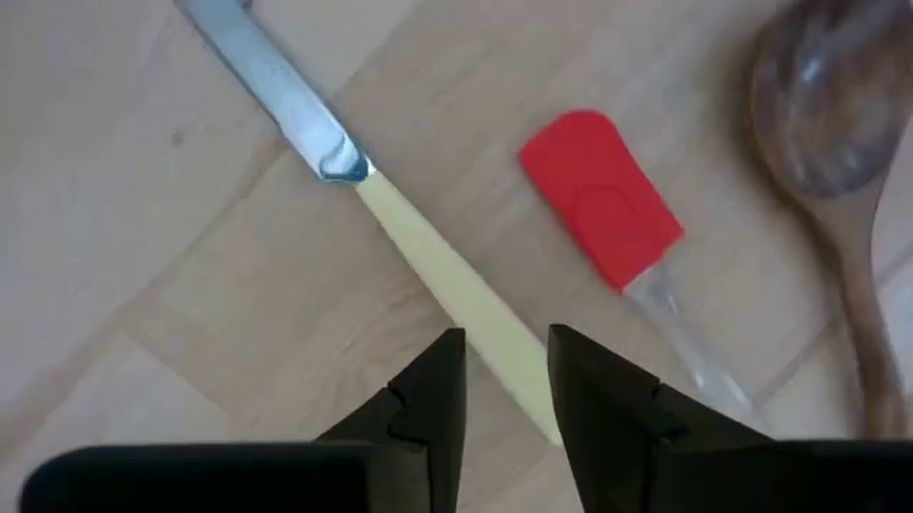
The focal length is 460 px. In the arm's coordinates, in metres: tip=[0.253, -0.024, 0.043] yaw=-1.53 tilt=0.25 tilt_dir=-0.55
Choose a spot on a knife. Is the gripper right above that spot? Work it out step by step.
Knife: pixel (427, 257)
Going straight down, the gripper lands at: (470, 297)
Gap right in the picture ~ -0.014 m
Gap up in the picture ~ 0.014 m
Picture right, in the arm's axes = (cos(yaw), sin(yaw)) = (cos(-1.53), sin(-1.53)) = (0.041, -0.999)
Picture up, in the arm's axes = (-sin(yaw), cos(yaw)) = (0.999, 0.041)
Move = gap right * picture right + gap up * picture up = -0.014 * (0.041, -0.999) + 0.014 * (0.999, 0.041) = (0.013, 0.015) m
New position = tip + move = (0.253, -0.024) + (0.013, 0.015) = (0.266, -0.009) m
Length of the move = sqrt(0.013**2 + 0.015**2) = 0.01985 m
Lined up (within 0.02 m)? 0.01985 < 0.02, so yes
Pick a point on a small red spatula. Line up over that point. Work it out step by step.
Small red spatula: pixel (599, 214)
Going straight down, the gripper lands at: (470, 297)
Gap right in the picture ~ 0.041 m
Gap up in the picture ~ 0.027 m
Picture right, in the arm's axes = (cos(yaw), sin(yaw)) = (cos(-1.53), sin(-1.53)) = (0.041, -0.999)
Picture up, in the arm's axes = (-sin(yaw), cos(yaw)) = (0.999, 0.041)
Move = gap right * picture right + gap up * picture up = 0.041 * (0.041, -0.999) + 0.027 * (0.999, 0.041) = (0.029, -0.040) m
New position = tip + move = (0.253, -0.024) + (0.029, -0.040) = (0.282, -0.064) m
Length of the move = sqrt(0.029**2 + (-0.040)**2) = 0.049 m
Already lined up (within 0.02 m)? 0.049 >= 0.02, so no
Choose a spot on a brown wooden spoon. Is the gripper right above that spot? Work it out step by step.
Brown wooden spoon: pixel (826, 128)
Going straight down, the gripper lands at: (470, 297)
Gap right in the picture ~ 0.110 m
Gap up in the picture ~ 0.055 m
Picture right, in the arm's axes = (cos(yaw), sin(yaw)) = (cos(-1.53), sin(-1.53)) = (0.041, -0.999)
Picture up, in the arm's axes = (-sin(yaw), cos(yaw)) = (0.999, 0.041)
Move = gap right * picture right + gap up * picture up = 0.110 * (0.041, -0.999) + 0.055 * (0.999, 0.041) = (0.059, -0.108) m
New position = tip + move = (0.253, -0.024) + (0.059, -0.108) = (0.312, -0.132) m
Length of the move = sqrt(0.059**2 + (-0.108)**2) = 0.123 m
Lined up (within 0.02 m)? 0.123 >= 0.02, so no
